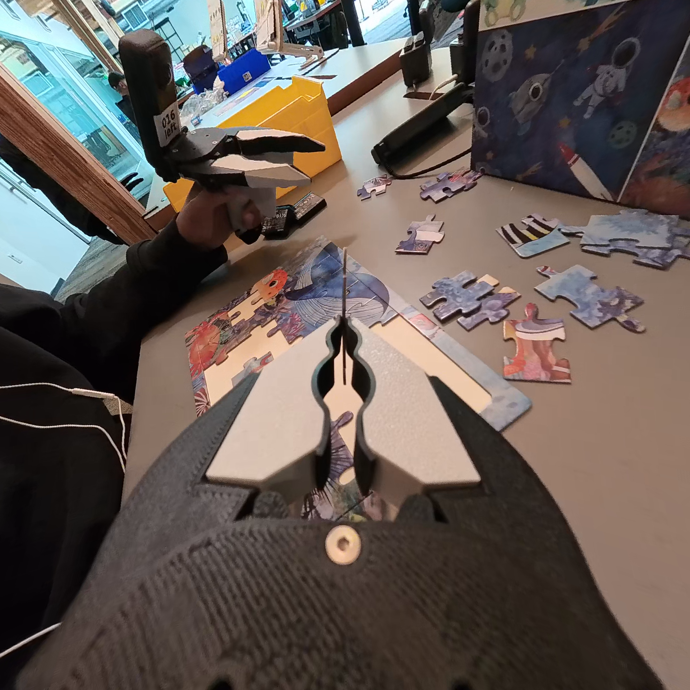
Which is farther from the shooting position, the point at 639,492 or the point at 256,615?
the point at 639,492

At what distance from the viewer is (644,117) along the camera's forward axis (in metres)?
0.188

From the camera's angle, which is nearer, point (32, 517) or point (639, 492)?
point (639, 492)

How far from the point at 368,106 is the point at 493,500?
0.748 metres

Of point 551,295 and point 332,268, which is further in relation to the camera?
point 332,268

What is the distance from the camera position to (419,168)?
37.5 cm

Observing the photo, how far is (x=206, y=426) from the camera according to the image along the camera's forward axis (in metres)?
0.076

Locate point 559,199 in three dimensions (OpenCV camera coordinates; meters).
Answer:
(0.185, -0.125, 0.249)

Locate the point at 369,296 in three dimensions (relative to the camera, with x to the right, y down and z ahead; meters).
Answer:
(0.023, -0.046, 0.274)

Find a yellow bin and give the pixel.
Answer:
(284, 123)

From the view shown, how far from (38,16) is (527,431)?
26.695ft

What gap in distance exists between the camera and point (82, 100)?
4.563m

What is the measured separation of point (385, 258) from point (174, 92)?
26.9cm

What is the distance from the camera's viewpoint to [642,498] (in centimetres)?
12.9

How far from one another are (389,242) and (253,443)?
28.3 centimetres

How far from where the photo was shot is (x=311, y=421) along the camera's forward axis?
78 millimetres

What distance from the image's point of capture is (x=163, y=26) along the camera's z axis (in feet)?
13.376

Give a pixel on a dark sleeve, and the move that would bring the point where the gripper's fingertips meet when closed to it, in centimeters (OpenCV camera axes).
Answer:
(93, 298), offset (-34.2, -4.8, 24.1)

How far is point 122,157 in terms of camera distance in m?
4.557

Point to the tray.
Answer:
(504,403)
